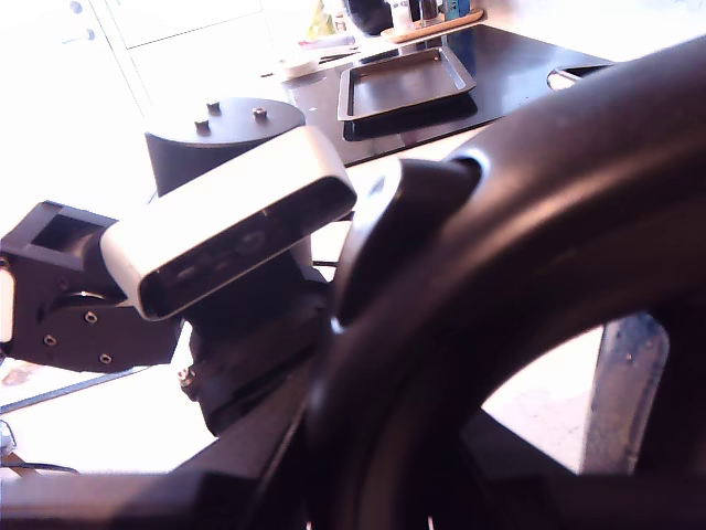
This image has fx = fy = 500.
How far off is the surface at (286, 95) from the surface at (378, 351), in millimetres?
Roughly 1043 mm.
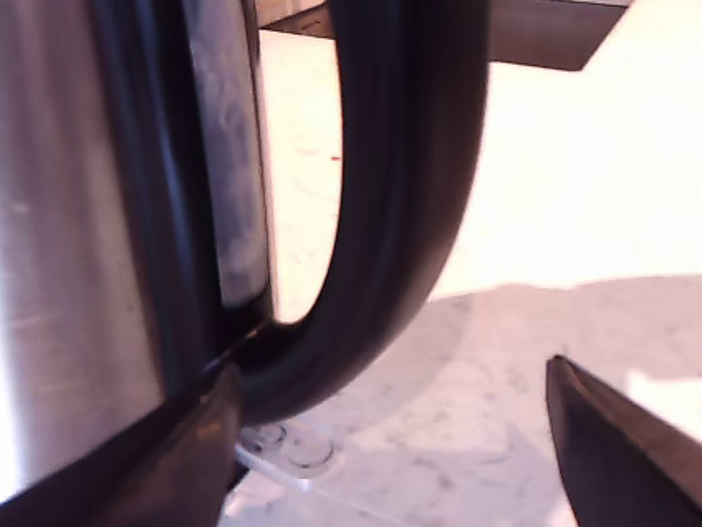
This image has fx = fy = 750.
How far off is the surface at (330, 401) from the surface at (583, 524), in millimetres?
Roughly 171 mm.
